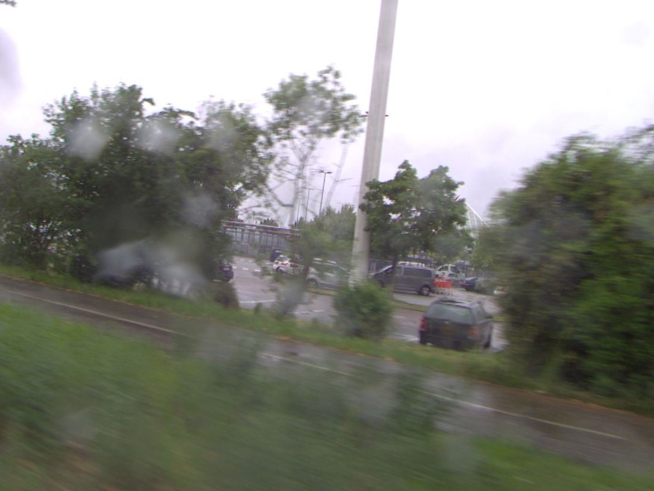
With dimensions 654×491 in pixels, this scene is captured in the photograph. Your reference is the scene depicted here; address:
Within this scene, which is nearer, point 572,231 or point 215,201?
point 572,231

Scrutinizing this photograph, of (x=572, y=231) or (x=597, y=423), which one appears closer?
(x=597, y=423)

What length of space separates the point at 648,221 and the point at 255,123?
682cm

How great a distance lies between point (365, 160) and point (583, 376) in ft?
76.0

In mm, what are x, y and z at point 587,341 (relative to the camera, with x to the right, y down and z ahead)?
(3808, 1373, 9345)

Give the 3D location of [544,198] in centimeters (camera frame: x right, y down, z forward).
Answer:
(324, -67, 947)

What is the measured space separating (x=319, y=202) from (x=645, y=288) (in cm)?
706

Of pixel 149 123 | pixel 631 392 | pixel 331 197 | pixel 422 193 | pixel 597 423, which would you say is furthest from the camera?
pixel 422 193

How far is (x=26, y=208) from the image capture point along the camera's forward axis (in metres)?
15.7

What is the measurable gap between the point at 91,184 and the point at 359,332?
759 cm

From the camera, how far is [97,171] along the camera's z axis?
45.8ft

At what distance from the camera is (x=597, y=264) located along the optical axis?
9.23 metres

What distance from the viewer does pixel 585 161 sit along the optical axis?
10.0 m

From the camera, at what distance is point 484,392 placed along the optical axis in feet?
26.7

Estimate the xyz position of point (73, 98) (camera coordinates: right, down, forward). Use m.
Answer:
(-6.64, -3.72, 14.92)

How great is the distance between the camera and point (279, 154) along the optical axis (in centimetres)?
1311

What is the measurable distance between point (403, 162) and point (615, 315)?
24.4 meters

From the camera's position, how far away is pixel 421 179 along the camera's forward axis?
103ft

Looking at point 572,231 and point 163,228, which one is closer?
point 572,231

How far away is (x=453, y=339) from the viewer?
16.7 m

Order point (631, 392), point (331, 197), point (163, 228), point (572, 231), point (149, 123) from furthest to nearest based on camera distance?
point (149, 123) > point (163, 228) > point (331, 197) > point (572, 231) > point (631, 392)

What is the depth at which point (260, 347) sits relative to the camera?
5.51 meters

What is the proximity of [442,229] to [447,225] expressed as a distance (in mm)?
463
